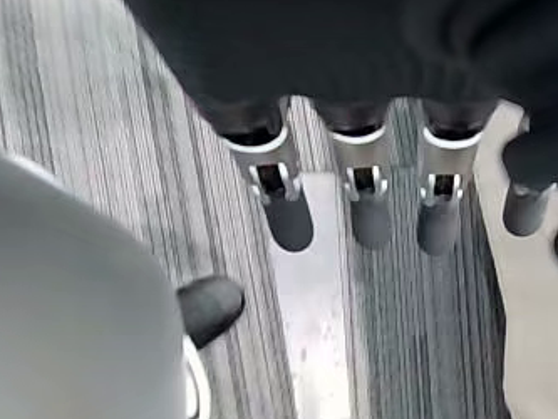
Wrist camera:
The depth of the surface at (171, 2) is 80 mm.
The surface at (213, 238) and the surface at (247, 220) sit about 40 mm from each other.
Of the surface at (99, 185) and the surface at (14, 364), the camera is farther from the surface at (99, 185).
